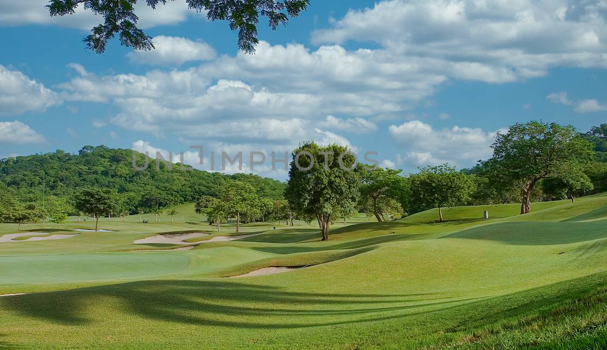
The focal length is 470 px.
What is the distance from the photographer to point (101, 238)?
56309 mm

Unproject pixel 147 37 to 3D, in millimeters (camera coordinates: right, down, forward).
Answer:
(-3062, -2688, 8769)

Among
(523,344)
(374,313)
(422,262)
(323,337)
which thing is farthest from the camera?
(422,262)

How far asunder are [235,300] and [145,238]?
4709 centimetres

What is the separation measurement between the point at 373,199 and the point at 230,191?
79.7 feet

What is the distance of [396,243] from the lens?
84.3 ft

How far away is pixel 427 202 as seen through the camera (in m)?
63.3

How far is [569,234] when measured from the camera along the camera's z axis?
86.7ft

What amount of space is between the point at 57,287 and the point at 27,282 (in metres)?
4.83

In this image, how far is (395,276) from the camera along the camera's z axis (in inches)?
742

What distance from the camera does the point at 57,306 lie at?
14214 millimetres

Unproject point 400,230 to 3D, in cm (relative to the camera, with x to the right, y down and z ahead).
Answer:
(1026, 588, 5169)

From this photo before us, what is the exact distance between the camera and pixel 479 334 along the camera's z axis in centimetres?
817

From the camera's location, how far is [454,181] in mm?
62259

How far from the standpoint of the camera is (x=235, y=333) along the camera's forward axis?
11.6 metres

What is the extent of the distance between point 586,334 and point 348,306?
8.83m

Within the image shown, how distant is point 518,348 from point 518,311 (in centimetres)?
323

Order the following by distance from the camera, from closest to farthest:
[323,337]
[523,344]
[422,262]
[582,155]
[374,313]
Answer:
[523,344] < [323,337] < [374,313] < [422,262] < [582,155]

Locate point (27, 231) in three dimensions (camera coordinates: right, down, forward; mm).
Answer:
(-39619, 8126, 63346)

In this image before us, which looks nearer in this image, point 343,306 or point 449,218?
point 343,306

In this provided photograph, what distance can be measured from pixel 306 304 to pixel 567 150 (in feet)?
160

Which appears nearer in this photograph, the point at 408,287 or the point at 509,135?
the point at 408,287

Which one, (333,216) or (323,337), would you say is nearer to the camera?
(323,337)
